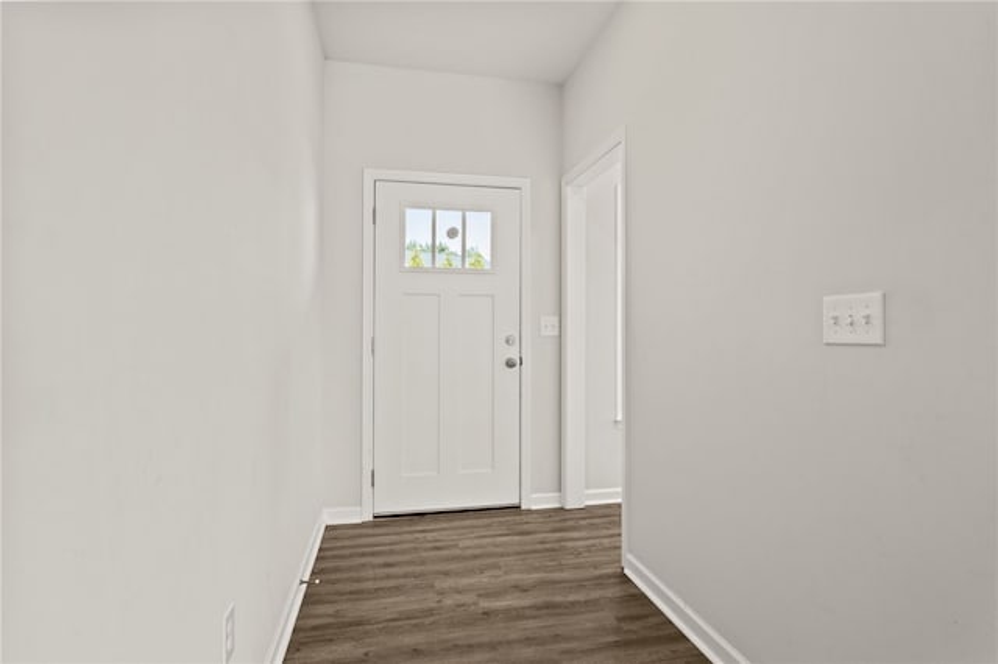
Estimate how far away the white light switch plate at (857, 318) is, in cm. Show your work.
Edges: (822, 318), (885, 318)
True size ≈ 14.3 cm
Size in the image = 885 - 822 = 63 px
Focal length ≈ 550 px
Distance = focal length * true size / size in the image = 550 * 14.3 / 63 = 124.8 cm
